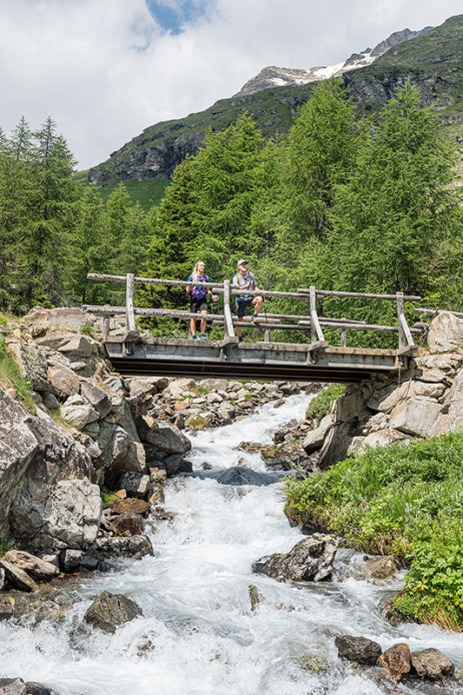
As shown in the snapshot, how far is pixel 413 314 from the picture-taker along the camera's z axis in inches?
763

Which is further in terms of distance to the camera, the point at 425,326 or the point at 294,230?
the point at 294,230

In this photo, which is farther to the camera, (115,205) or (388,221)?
(115,205)

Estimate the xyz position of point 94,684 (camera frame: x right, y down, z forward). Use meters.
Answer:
(-1.58, 3.88, 6.44)

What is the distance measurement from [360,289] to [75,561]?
15283mm

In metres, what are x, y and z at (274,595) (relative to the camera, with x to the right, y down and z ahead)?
(0.68, 3.99, 8.99)

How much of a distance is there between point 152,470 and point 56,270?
15.2 m

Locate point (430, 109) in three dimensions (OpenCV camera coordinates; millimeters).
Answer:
(7580, -9086, 21297)

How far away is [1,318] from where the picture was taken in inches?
508

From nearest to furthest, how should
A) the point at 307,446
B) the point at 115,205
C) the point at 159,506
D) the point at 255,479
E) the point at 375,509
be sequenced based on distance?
1. the point at 375,509
2. the point at 159,506
3. the point at 255,479
4. the point at 307,446
5. the point at 115,205

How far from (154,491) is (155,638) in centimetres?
711

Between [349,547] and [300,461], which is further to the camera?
[300,461]

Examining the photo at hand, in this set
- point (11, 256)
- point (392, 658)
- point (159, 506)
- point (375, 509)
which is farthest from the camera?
point (11, 256)

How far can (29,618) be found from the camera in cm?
749

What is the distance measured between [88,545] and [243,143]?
96.2 feet

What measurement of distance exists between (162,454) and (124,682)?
10994mm

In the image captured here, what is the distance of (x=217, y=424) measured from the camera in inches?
983

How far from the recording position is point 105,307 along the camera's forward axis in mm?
14391

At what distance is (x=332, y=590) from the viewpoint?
9297mm

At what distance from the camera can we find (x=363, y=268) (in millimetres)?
20531

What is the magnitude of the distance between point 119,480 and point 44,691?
7.83 m

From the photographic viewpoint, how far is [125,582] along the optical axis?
932 cm

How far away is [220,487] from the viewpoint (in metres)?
15.6
